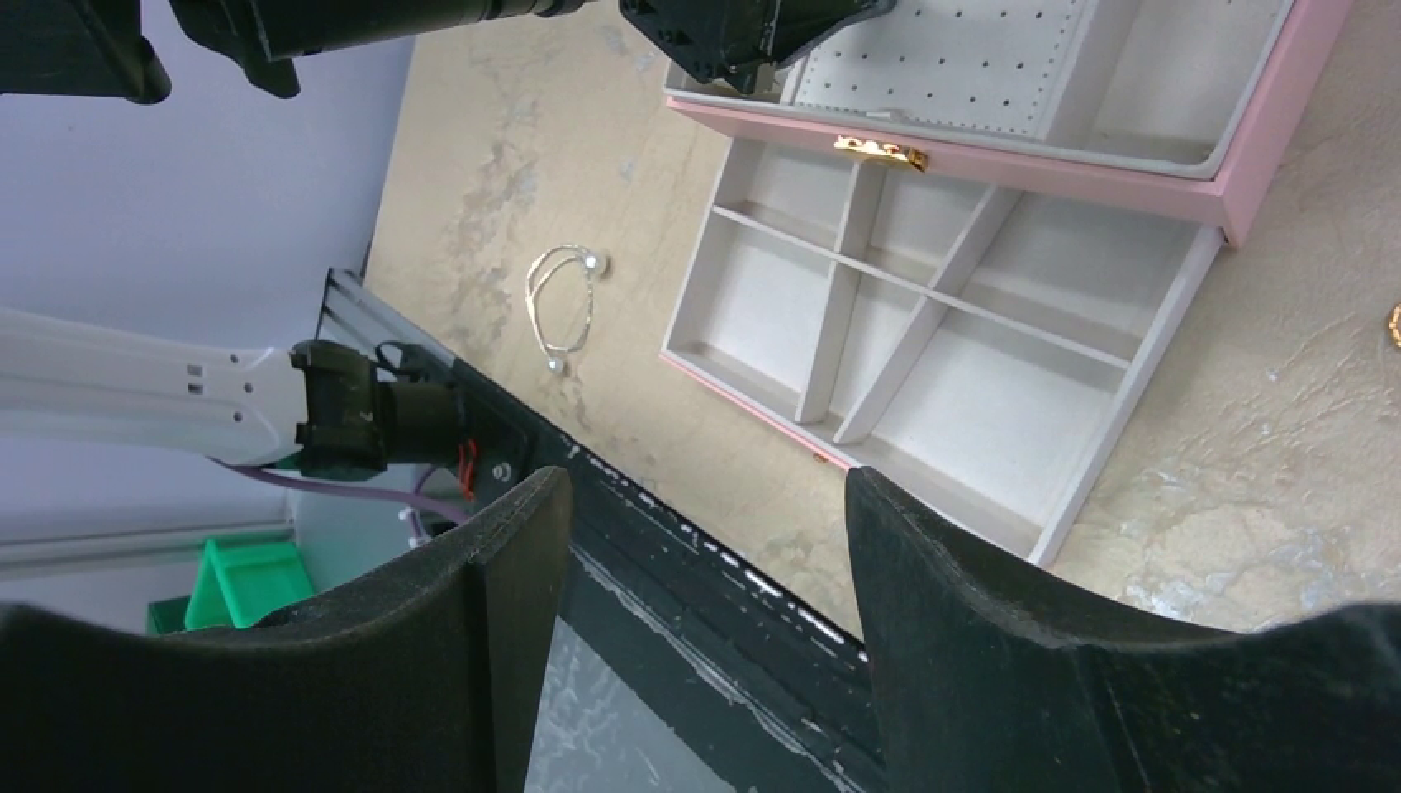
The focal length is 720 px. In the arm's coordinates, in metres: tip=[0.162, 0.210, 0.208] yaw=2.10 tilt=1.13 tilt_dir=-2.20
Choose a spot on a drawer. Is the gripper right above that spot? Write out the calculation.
Drawer: at (930, 318)
Where the gripper would land: (1015, 472)
Error right in the image ≈ -0.027 m
Error up in the image ≈ 0.066 m
Image right, in the arm's axes = (cos(yaw), sin(yaw)) = (cos(2.10), sin(2.10)) = (-0.505, 0.863)
Image up, in the arm's axes = (-sin(yaw), cos(yaw)) = (-0.863, -0.505)
Move = error right × image right + error up × image up = -0.027 × (-0.505, 0.863) + 0.066 × (-0.863, -0.505) = (-0.043, -0.057) m
Target = tip + move = (0.162, 0.210) + (-0.043, -0.057) = (0.119, 0.153) m
Distance to move = √((-0.043)² + (-0.057)²) = 0.071 m
Lined up (within 0.02 m)? 0.071 ≥ 0.02, so no
